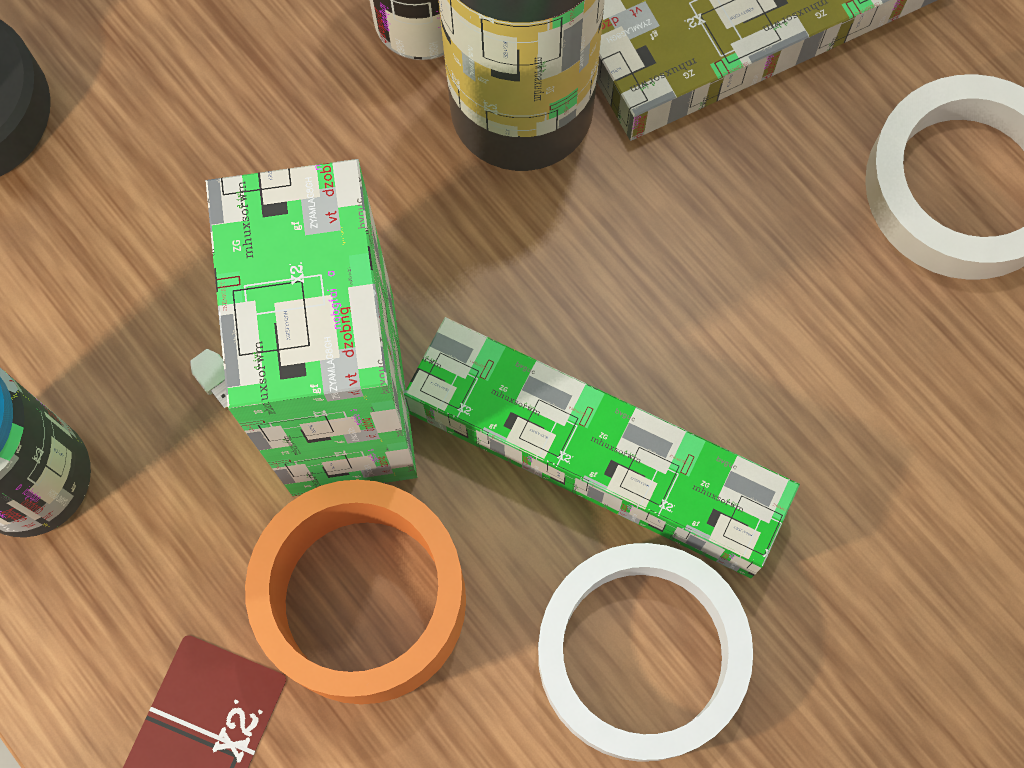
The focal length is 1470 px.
Report the point-to-point distance between the box at x=600, y=448 and the point at x=446, y=49. No need to be exact. -> about 202 mm
Tell me the distance between the camera and the box at x=600, y=448. No need to be exact. -> about 684 mm
Straight-line distance, the point at x=15, y=268 to the point at x=546, y=541? No need to be exact. -> about 306 mm
How far from the camera would you say the point at x=8, y=128 is? No need to be exact. -> about 740 mm
